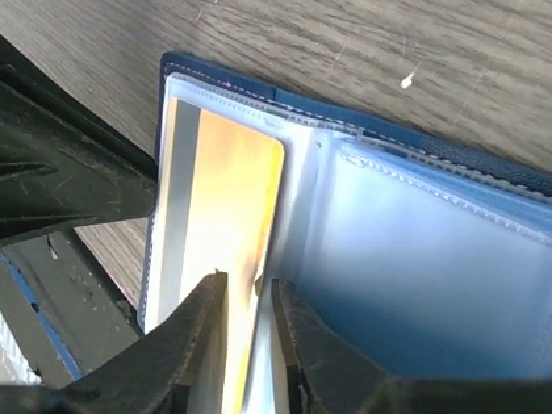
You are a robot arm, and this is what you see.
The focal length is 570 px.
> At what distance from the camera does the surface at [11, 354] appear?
34.3 centimeters
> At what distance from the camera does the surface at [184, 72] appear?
17.5 centimeters
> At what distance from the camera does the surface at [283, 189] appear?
14.2 centimeters
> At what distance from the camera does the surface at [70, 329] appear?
27.6 centimeters
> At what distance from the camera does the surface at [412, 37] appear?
12.0 centimeters
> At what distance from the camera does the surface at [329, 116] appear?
13.7 centimeters
